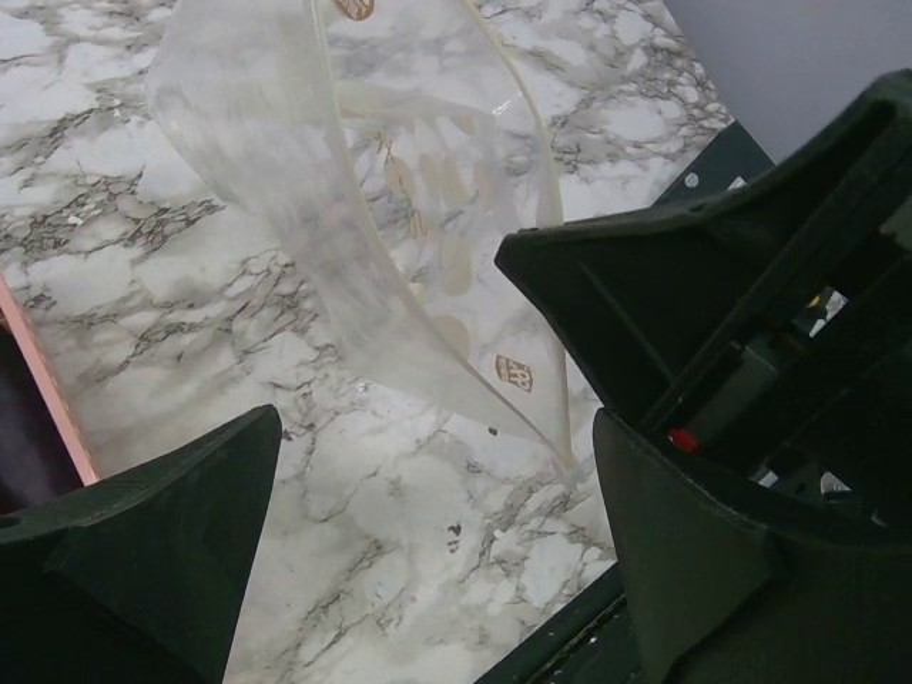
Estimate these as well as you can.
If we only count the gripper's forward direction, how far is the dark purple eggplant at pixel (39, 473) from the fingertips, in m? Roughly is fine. 0.05 m
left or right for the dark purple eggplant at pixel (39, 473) left
